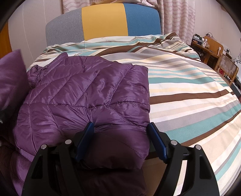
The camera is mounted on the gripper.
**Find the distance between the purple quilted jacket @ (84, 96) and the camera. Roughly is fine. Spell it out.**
thirteen centimetres

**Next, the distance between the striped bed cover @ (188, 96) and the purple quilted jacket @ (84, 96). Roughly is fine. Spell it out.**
nineteen centimetres

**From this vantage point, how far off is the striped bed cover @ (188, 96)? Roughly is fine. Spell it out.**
fifteen centimetres

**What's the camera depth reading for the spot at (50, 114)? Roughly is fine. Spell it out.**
eleven centimetres

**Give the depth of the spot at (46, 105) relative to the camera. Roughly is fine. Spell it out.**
twelve centimetres

